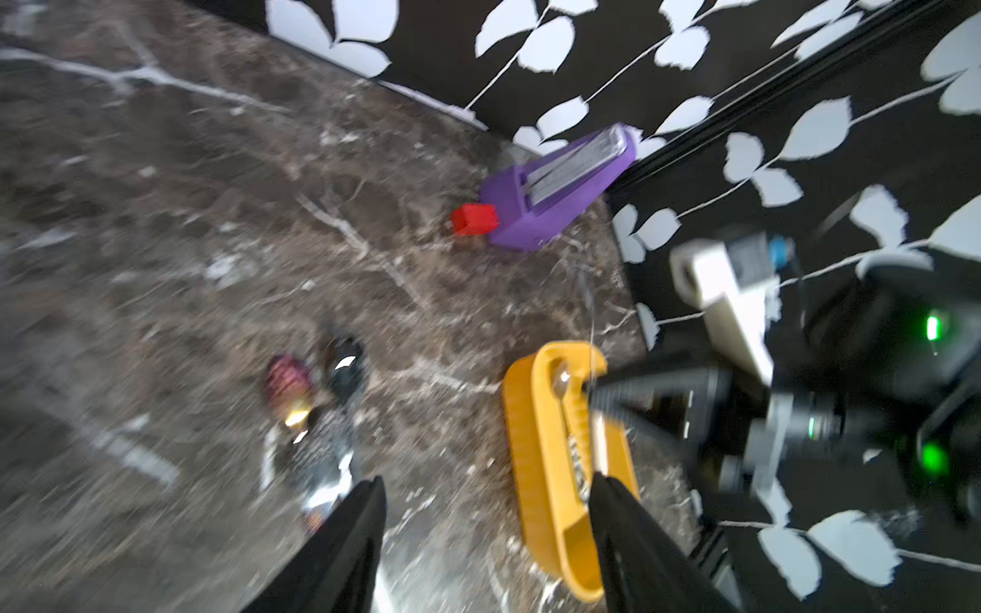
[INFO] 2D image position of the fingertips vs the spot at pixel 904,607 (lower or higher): Higher.
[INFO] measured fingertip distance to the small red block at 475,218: 38 cm.
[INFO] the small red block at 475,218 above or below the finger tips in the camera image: Above.
